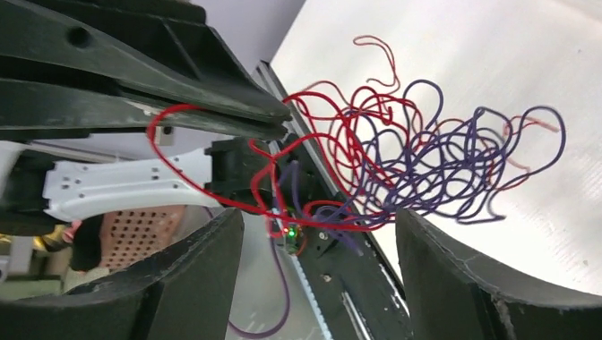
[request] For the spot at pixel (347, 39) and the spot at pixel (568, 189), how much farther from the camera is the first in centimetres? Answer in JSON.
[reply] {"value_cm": 25.6}
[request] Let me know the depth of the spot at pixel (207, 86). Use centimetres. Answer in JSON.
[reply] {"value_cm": 15.3}
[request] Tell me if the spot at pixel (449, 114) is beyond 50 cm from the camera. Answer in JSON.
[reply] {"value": false}
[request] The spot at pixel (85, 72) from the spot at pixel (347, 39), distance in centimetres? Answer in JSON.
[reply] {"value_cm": 44.9}
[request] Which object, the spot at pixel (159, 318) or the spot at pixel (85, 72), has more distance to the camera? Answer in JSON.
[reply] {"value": "spot at pixel (85, 72)"}
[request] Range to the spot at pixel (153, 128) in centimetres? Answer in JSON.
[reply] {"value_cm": 15.7}
